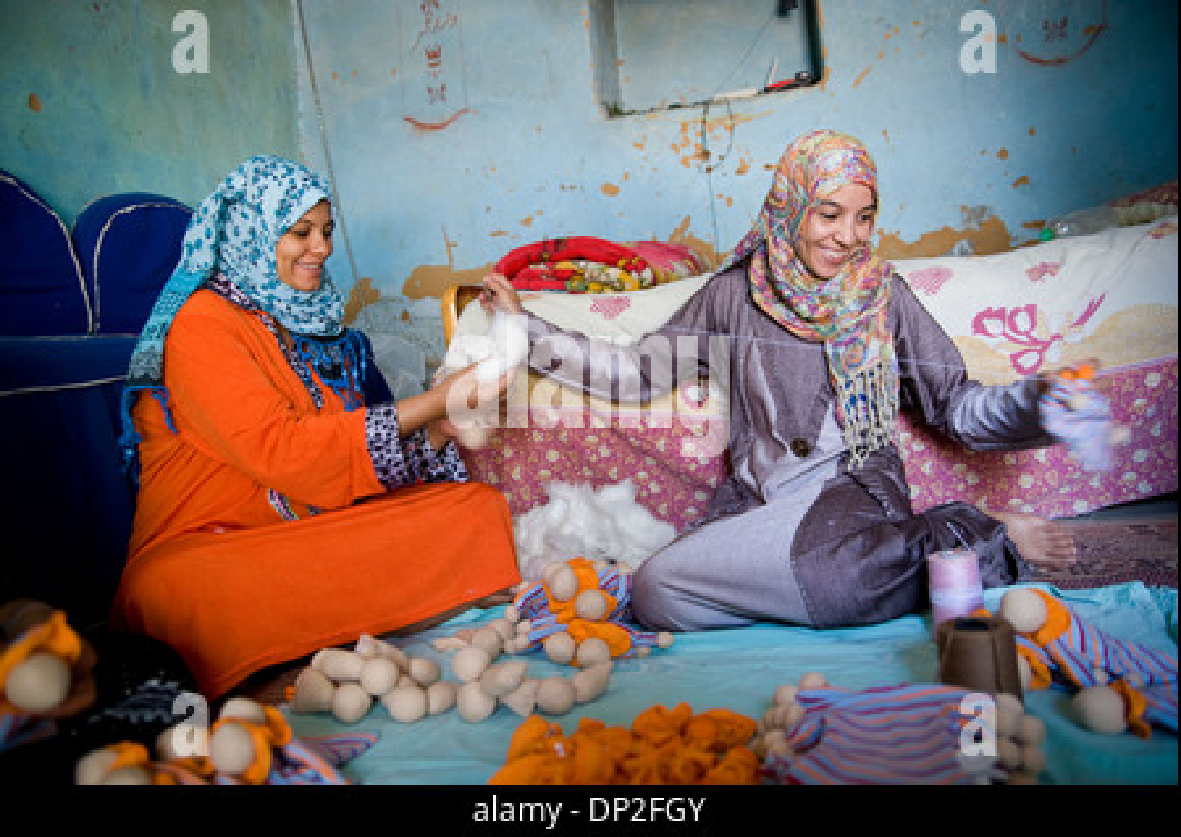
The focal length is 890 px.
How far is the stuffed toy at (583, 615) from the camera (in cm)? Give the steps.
Edges: (517, 618), (672, 637)
Physical size: about 30.4 cm
Apparent size = sqrt((672 - 517)^2 + (637 - 618)^2) = 156 px
Depth = focal length * physical size / apparent size = 890 * 30.4 / 156 = 173.4 cm
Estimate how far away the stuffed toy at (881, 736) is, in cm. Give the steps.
Edges: (757, 723), (1046, 738)
Physical size: about 34.4 cm
Apparent size = sqrt((1046 - 757)^2 + (738 - 723)^2) = 289 px
Depth = focal length * physical size / apparent size = 890 * 34.4 / 289 = 105.9 cm
